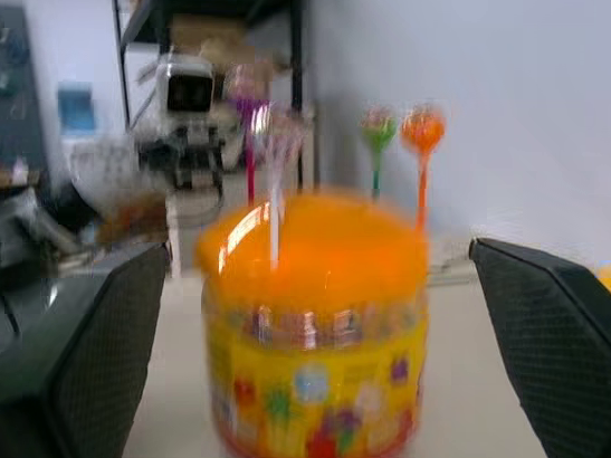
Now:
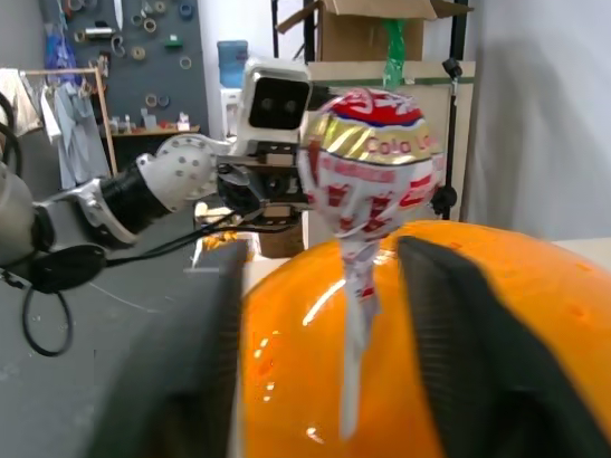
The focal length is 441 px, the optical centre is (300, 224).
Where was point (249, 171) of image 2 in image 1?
moved
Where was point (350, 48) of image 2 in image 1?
hidden
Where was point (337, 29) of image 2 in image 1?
hidden
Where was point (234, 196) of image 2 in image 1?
moved
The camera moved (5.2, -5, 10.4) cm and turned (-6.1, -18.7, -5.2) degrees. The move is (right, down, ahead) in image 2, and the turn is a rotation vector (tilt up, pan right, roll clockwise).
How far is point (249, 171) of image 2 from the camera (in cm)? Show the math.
Same point in image 1: it moved, so can't triangulate
Depth ≈ 33.2 cm
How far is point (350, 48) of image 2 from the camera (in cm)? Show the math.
Same point in image 1: hidden, so can't triangulate
Depth ≈ 102.3 cm
